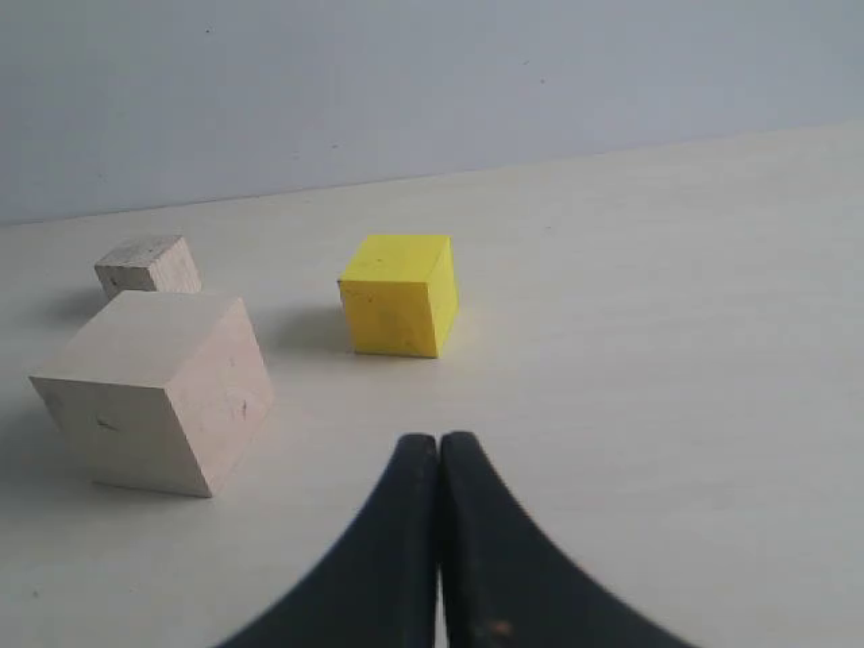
1. If I flick the smallest cube @ (151,263) sideways toward whichever left-or-right border of the image is closest, does it go left or right?
Left
2. Suppose the photo is turned upside down. Does the smallest cube @ (151,263) end up nearer the bottom than the large cube @ (157,392)?
Yes
3. Laying a cloth over one half of the frame, left or right, which half leaves the large cube @ (157,392) uncovered?
Right
4. If the gripper slid straight sideways into the large cube @ (157,392), which side of the large cube @ (157,392), as the camera sees it, would not take the hit, right or left?
Left
5. If the smallest cube @ (151,263) were dragged vertically to the bottom of the photo, would the bottom-left quarter contain it?
Yes
